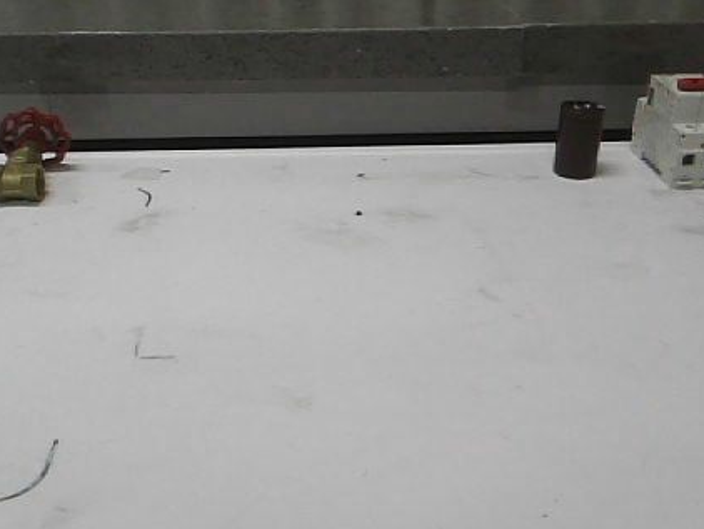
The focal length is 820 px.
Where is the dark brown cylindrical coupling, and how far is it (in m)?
(578, 141), 0.577 m
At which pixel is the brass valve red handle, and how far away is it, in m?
(29, 134), 0.600 m
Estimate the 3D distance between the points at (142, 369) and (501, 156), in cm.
35.4
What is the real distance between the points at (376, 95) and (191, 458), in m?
0.385
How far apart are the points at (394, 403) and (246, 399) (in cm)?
6.7
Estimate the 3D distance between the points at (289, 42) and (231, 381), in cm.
31.5
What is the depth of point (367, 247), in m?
0.506
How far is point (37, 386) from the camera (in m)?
0.385
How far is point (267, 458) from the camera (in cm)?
33.9
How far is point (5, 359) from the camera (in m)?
0.403
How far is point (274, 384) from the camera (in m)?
0.383
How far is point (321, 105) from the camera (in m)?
0.661
